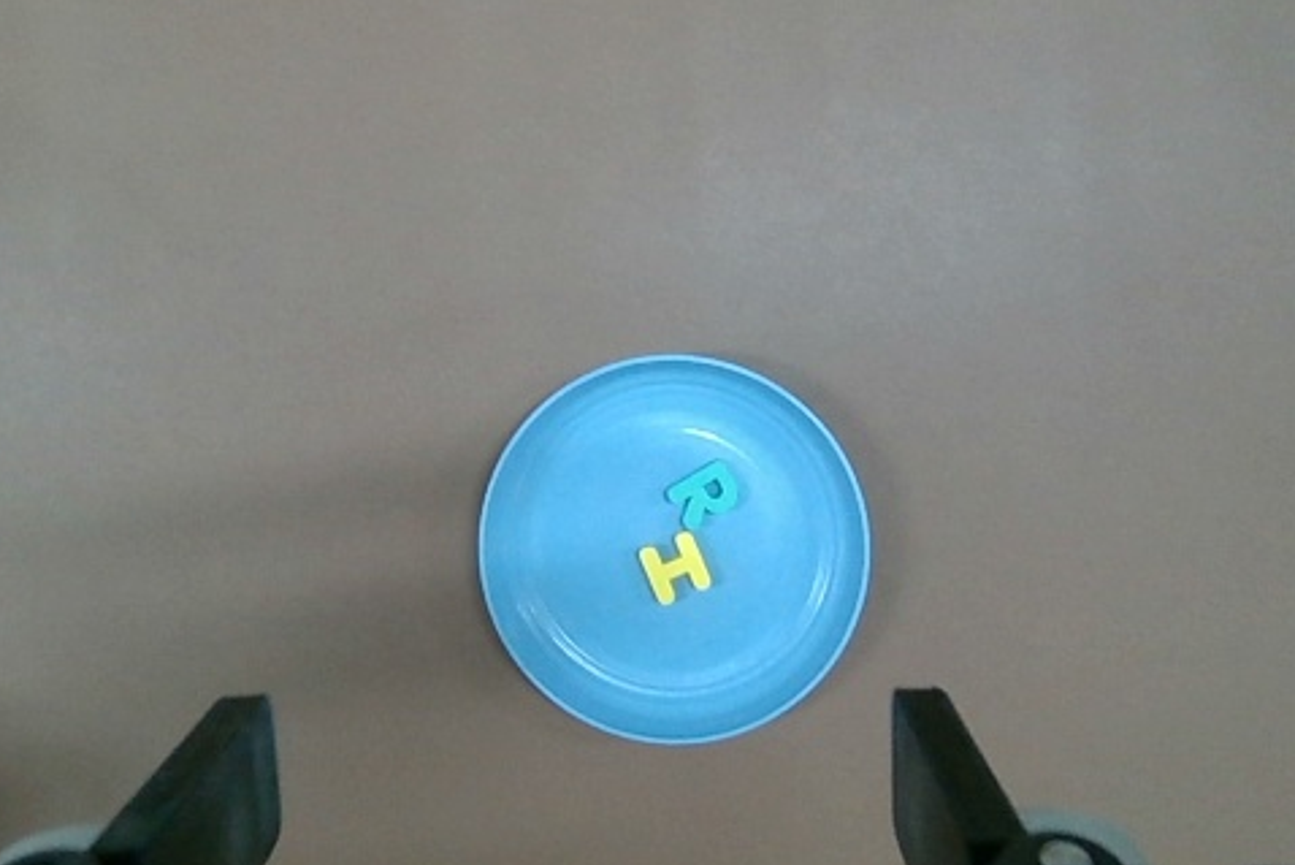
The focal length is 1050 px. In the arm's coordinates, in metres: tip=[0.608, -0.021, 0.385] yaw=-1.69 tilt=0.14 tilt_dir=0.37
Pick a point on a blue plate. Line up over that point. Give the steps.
Blue plate: pixel (678, 538)
Going straight down, the gripper lands at: (678, 444)
Offset right in the picture ≈ -0.001 m
Offset up in the picture ≈ -0.048 m
Picture right, in the arm's axes = (cos(yaw), sin(yaw)) = (cos(-1.69), sin(-1.69)) = (-0.119, -0.993)
Picture up, in the arm's axes = (-sin(yaw), cos(yaw)) = (0.993, -0.119)
Move = offset right × picture right + offset up × picture up = -0.001 × (-0.119, -0.993) + (-0.048) × (0.993, -0.119) = (-0.048, 0.007) m
Target = tip + move = (0.608, -0.021) + (-0.048, 0.007) = (0.560, -0.014) m
Distance to move = √((-0.048)² + 0.007²) = 0.049 m
Lined up before the move (within 0.02 m)? 0.049 ≥ 0.02, so no
